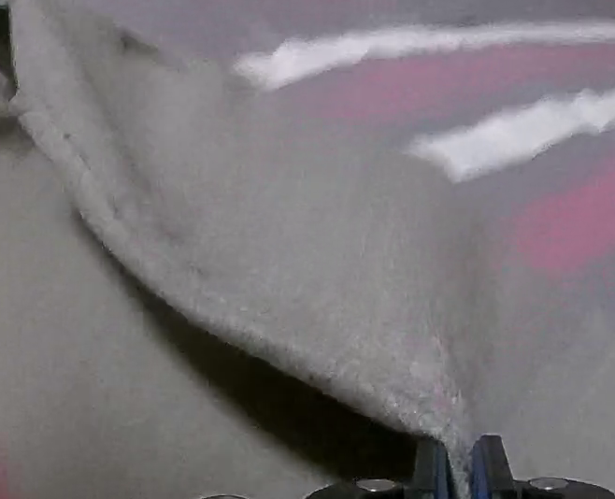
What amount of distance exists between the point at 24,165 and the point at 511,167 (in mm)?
295

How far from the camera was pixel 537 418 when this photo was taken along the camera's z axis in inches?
9.65

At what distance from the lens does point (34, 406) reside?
23.1 centimetres

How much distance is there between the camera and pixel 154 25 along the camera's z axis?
0.594 m

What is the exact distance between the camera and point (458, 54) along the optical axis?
622 mm

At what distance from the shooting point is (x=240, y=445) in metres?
0.213

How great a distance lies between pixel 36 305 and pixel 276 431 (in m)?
0.124

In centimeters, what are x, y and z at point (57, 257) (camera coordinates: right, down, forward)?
(-11.4, 0.2, 30.1)

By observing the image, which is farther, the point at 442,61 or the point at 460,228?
the point at 442,61

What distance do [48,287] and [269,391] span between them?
0.118 meters

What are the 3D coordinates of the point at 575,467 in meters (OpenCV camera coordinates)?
(0.093, 0.078, 0.226)

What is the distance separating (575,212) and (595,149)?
0.108 m

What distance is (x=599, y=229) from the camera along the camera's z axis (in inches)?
14.74

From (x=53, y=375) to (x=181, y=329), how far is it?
5.2 centimetres

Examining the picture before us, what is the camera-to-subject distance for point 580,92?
581 millimetres

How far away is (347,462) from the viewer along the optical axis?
0.667ft

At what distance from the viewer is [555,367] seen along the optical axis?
0.272 m

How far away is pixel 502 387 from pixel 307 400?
0.268ft

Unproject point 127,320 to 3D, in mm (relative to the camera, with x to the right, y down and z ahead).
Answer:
(-71, 26, 265)
